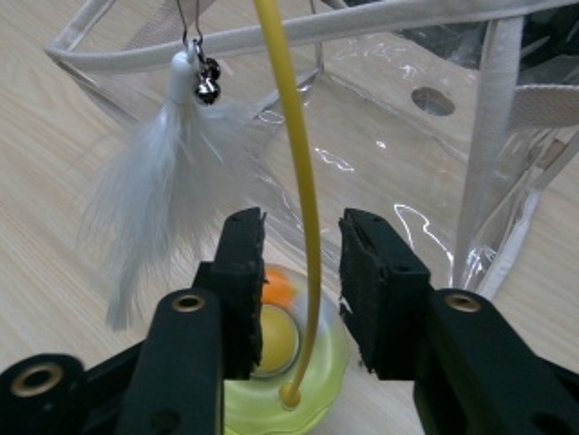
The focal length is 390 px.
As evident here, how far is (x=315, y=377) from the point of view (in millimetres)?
186

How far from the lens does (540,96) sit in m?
0.158

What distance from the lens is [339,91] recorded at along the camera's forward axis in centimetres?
40.5

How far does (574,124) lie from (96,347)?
0.271 meters

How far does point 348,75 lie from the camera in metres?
0.426

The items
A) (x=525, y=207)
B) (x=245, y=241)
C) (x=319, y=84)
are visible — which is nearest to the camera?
(x=245, y=241)

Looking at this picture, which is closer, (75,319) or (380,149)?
(75,319)

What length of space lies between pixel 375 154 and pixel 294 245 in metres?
0.126

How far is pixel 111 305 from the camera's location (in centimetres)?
23.9

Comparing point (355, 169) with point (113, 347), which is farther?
point (355, 169)

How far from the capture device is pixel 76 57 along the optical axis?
0.191m

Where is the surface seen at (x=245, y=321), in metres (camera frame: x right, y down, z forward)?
(-0.009, 0.020, 0.077)

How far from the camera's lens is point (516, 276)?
30.0cm

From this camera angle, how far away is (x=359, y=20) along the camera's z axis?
5.60 inches

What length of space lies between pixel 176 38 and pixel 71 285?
0.620 feet

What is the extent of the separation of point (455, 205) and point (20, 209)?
0.339 m

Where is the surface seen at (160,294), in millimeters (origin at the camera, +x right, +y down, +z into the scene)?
(-85, 50, 252)
